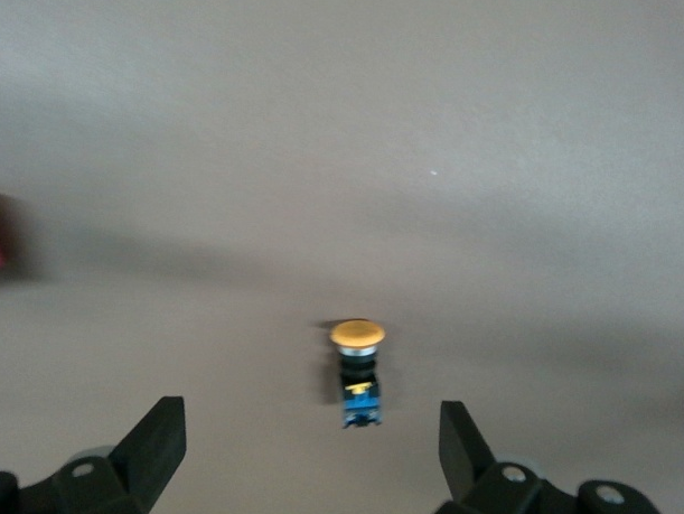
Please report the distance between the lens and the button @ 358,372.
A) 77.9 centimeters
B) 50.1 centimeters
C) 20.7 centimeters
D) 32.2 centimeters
D)
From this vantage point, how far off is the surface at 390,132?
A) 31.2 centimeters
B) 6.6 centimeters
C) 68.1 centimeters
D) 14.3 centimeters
A)
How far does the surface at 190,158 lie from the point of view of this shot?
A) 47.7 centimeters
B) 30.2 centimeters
B)
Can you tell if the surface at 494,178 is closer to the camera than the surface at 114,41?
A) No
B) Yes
A)
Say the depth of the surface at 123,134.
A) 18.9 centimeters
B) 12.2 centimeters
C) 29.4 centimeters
C)
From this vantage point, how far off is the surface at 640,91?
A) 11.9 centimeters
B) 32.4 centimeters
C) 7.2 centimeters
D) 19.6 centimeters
B)
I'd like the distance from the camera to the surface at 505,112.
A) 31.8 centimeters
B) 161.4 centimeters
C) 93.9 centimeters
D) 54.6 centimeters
A)
